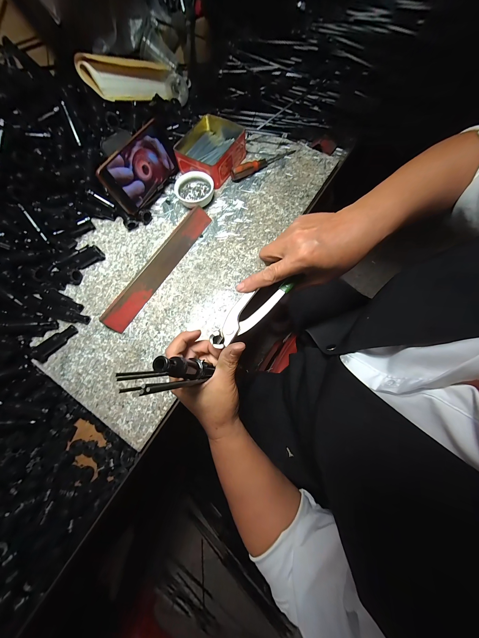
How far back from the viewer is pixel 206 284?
1.193 feet

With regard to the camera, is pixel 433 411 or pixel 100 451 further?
pixel 100 451

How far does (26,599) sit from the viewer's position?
245 mm

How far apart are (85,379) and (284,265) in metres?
0.333

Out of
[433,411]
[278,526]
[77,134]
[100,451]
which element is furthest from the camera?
[77,134]

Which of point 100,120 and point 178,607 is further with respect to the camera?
point 178,607

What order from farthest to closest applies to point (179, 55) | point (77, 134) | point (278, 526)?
point (179, 55), point (77, 134), point (278, 526)

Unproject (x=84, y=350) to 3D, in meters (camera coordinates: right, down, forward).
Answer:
(-0.247, 0.050, 0.337)

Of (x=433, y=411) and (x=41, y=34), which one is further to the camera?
(x=41, y=34)

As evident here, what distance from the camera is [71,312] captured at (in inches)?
13.51

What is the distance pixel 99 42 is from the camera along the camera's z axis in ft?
1.372

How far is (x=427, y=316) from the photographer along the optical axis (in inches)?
8.79

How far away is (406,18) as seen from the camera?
14.88 inches

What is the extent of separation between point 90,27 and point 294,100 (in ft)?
1.339

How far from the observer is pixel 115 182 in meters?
0.355

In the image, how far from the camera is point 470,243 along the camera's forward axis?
0.644 feet

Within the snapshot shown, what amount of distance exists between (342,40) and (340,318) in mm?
548

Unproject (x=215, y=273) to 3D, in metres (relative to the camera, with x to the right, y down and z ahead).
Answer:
(-0.041, -0.080, 0.370)

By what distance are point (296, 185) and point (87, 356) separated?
0.490 metres

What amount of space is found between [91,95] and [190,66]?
0.894ft

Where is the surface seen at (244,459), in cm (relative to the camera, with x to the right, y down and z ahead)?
(0.5, 15.6, 23.5)

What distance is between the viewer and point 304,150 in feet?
1.495

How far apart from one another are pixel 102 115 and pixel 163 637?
5.273ft
